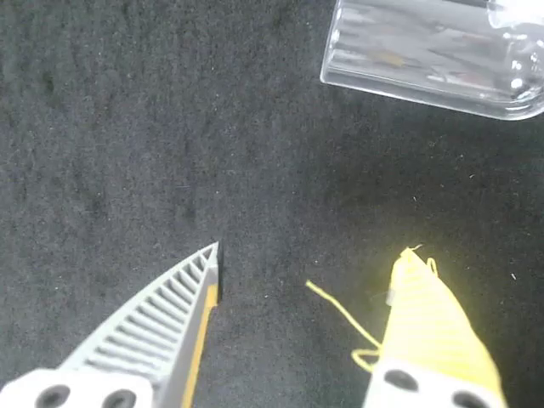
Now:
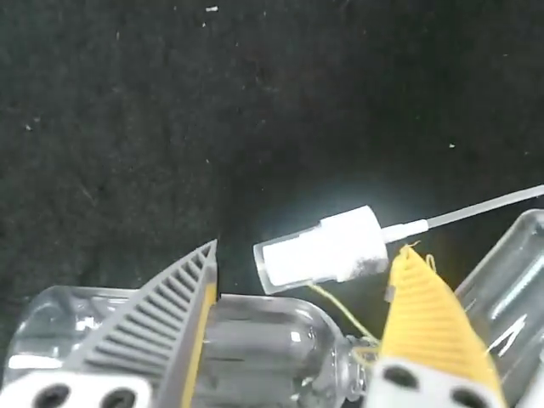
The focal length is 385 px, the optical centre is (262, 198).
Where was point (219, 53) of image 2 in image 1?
out of view
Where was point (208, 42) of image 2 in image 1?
out of view
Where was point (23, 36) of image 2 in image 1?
out of view
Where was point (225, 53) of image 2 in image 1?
out of view
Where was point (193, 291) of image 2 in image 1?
on the gripper
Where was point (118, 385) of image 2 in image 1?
on the gripper
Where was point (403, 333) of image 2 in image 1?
on the gripper
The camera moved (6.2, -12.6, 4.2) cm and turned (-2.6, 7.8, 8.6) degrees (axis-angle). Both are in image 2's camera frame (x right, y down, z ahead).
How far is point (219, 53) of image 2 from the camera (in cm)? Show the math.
Match in image 1: out of view, so can't triangulate
Depth ≈ 13.1 cm
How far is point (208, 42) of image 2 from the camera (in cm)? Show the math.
Match in image 1: out of view, so can't triangulate
Depth ≈ 13.1 cm
